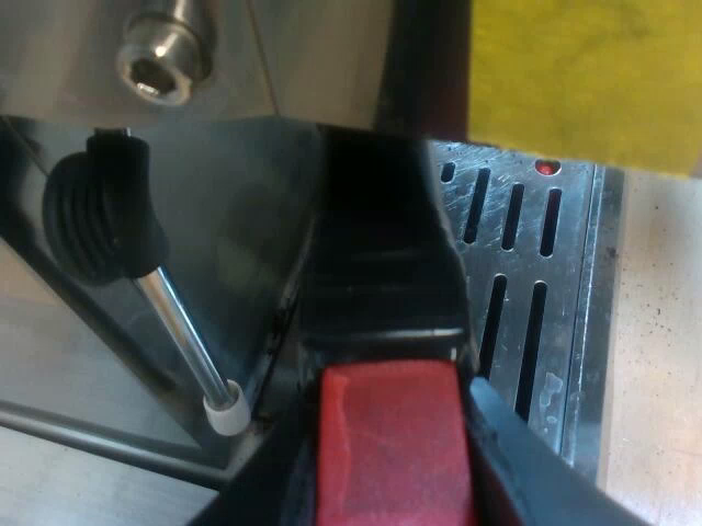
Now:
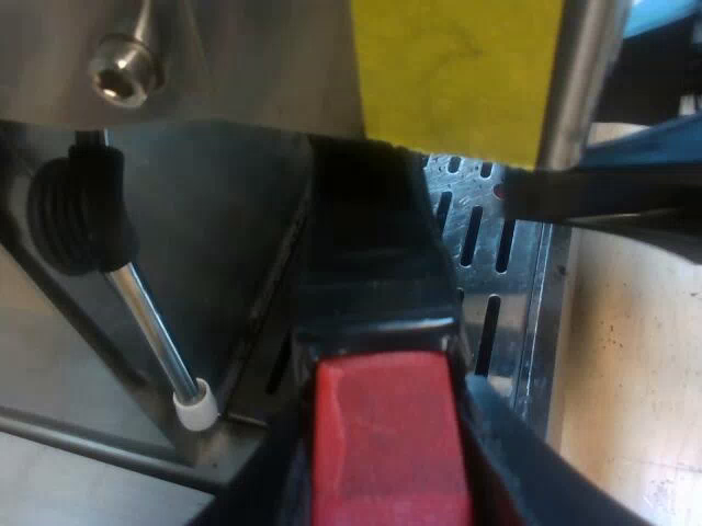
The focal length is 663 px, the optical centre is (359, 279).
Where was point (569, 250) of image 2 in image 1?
[619, 230]
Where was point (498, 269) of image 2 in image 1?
[543, 252]
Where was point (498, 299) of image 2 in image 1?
[544, 286]
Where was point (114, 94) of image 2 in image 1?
[152, 90]
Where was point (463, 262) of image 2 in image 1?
[505, 245]
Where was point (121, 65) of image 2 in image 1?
[159, 52]
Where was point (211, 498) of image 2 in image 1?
on the gripper
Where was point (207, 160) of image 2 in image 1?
[233, 142]
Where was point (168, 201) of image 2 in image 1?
[193, 190]
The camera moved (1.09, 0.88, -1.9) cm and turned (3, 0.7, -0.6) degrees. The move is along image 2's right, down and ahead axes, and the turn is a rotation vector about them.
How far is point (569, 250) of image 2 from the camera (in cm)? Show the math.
Same point in image 1: (619, 230)
Lens distortion: small
Without the rotation = (619, 230) rotated by (-3, -0.7, 0.6) degrees = (609, 268)
Disparity in x = 609 - 569 = 40 px
Pixels from centre = 609 - 359 = 250 px
Depth = (focal length × move right - pixels from centre × move ahead) / disparity = (663 × 1.09 - 250 × (-1.9)) / 40 = (722.67 - (-475)) / 40 = 1197.67 / 40 = 29.9 cm
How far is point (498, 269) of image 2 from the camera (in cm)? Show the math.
Same point in image 1: (543, 252)
Lens distortion: small
Without the rotation = (543, 252) rotated by (-3, -0.7, 0.6) degrees = (534, 289)
Disparity in x = 534 - 498 = 36 px
Pixels from centre = 534 - 359 = 175 px
Depth = (focal length × move right - pixels from centre × move ahead) / disparity = (663 × 1.09 - 175 × (-1.9)) / 36 = (722.67 - (-332.5)) / 36 = 1055.17 / 36 = 29.3 cm
